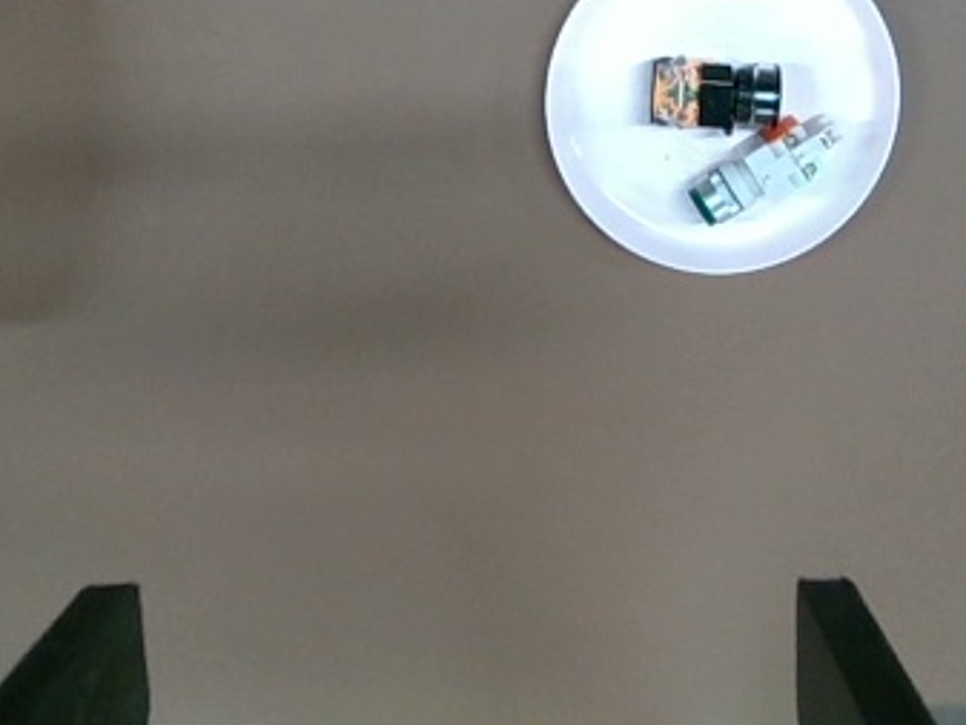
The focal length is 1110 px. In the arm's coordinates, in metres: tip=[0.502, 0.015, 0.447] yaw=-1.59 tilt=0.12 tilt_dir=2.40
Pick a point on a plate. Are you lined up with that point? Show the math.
Plate: pixel (609, 124)
Spot straight below the gripper: (577, 143)
Offset right in the picture ~ 0.017 m
Offset up in the picture ~ 0.009 m
Picture right, in the arm's axes = (cos(yaw), sin(yaw)) = (cos(-1.59), sin(-1.59)) = (-0.019, -1.000)
Picture up, in the arm's axes = (-sin(yaw), cos(yaw)) = (1.000, -0.019)
Move = offset right * picture right + offset up * picture up = 0.017 * (-0.019, -1.000) + 0.009 * (1.000, -0.019) = (0.009, -0.017) m
New position = tip + move = (0.502, 0.015) + (0.009, -0.017) = (0.511, -0.002) m
Length of the move = sqrt(0.009**2 + (-0.017)**2) = 0.019 m
Lined up (within 0.02 m)? 0.019 < 0.02, so yes
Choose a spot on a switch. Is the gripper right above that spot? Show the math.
Switch: pixel (712, 93)
Spot straight below the gripper: (577, 143)
Offset right in the picture ~ 0.070 m
Offset up in the picture ~ 0.028 m
Picture right, in the arm's axes = (cos(yaw), sin(yaw)) = (cos(-1.59), sin(-1.59)) = (-0.019, -1.000)
Picture up, in the arm's axes = (-sin(yaw), cos(yaw)) = (1.000, -0.019)
Move = offset right * picture right + offset up * picture up = 0.070 * (-0.019, -1.000) + 0.028 * (1.000, -0.019) = (0.027, -0.071) m
New position = tip + move = (0.502, 0.015) + (0.027, -0.071) = (0.529, -0.056) m
Length of the move = sqrt(0.027**2 + (-0.071)**2) = 0.076 m
Lined up (within 0.02 m)? 0.076 >= 0.02, so no
